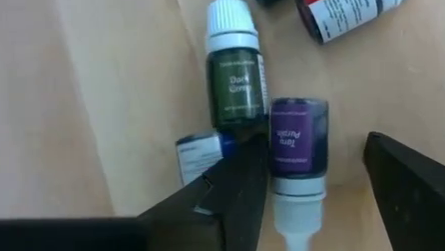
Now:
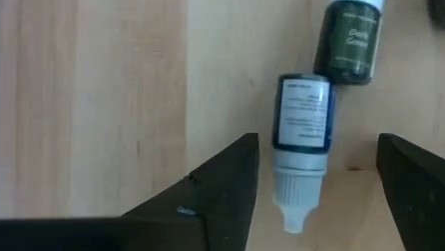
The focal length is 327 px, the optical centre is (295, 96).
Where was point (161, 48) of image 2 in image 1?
[70, 145]
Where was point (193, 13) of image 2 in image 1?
[90, 102]
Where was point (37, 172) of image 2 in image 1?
out of view
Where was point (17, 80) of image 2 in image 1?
out of view
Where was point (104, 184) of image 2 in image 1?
out of view
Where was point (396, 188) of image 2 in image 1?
on the gripper
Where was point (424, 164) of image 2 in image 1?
on the gripper
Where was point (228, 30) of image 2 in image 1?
[128, 107]
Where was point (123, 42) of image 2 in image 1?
[33, 151]
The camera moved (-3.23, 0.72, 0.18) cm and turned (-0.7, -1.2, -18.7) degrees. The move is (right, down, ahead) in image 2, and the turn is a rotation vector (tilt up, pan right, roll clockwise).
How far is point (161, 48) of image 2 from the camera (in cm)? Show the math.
Same point in image 1: (70, 145)
Lens distortion: small
Without the rotation = (70, 145) rotated by (0.7, 1.2, 18.7) degrees = (77, 68)
Parallax in x = 77 - 161 = -84 px
Pixels from centre = 77 - 295 = -218 px
Depth = (focal length × move right - pixels from centre × move ahead) / parallax = (327 × (-3.23) - (-218) × 0.18) / (-84) = (-1056.21 - (-39.24)) / (-84) = -1016.97 / (-84) = 12.1 cm
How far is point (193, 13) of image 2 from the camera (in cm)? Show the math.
Same point in image 1: (90, 102)
Lens distortion: small
Without the rotation = (90, 102) rotated by (0.7, 1.2, 18.7) degrees = (108, 34)
Parallax in x = 108 - 193 = -85 px
Pixels from centre = 108 - 295 = -187 px
Depth = (focal length × move right - pixels from centre × move ahead) / parallax = (327 × (-3.23) - (-187) × 0.18) / (-85) = (-1056.21 - (-33.66)) / (-85) = -1022.55 / (-85) = 12.0 cm
